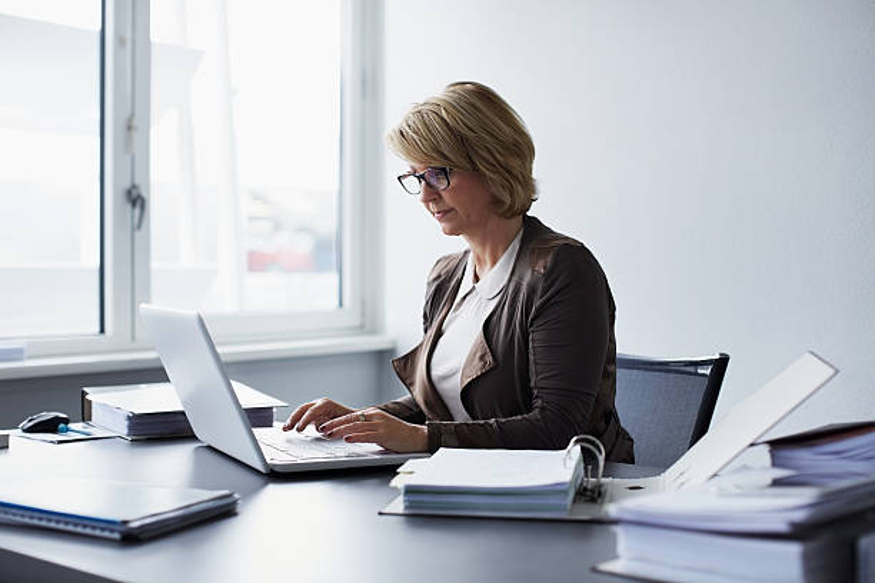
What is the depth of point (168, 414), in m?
1.805
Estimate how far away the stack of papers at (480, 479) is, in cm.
116.6
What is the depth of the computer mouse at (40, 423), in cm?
181.2
